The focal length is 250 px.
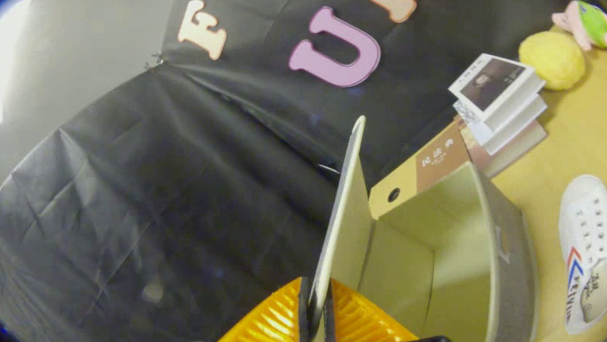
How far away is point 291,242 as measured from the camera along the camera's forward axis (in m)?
0.90

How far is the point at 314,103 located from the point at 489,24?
0.83 m

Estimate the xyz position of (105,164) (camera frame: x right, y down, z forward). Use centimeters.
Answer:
(-76.0, -4.1, 73.7)

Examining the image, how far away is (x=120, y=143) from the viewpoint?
0.82 metres

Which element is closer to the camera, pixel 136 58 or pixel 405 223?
pixel 405 223

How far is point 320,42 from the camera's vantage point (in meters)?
0.88

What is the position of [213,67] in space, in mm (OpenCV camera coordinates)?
(-471, -613, 1134)

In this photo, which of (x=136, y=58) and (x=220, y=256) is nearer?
(x=220, y=256)

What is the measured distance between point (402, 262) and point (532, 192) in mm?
273

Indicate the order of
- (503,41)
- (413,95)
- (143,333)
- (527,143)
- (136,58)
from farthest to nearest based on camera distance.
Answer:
(136,58) → (413,95) → (503,41) → (143,333) → (527,143)

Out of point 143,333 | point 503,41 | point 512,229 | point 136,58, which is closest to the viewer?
point 512,229

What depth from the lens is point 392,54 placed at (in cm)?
80.6

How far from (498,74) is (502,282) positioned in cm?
51.1

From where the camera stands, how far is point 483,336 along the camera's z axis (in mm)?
196

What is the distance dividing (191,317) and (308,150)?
92.0cm

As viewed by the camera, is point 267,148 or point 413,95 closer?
point 413,95

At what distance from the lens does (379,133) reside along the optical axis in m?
1.03

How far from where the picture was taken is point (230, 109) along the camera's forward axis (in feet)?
3.78

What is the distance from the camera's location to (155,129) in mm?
935

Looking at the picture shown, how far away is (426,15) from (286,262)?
1.14 m

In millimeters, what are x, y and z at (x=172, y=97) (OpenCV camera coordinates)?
(-653, -425, 1078)

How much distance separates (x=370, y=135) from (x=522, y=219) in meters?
0.82

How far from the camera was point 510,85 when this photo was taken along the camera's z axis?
1.086ft
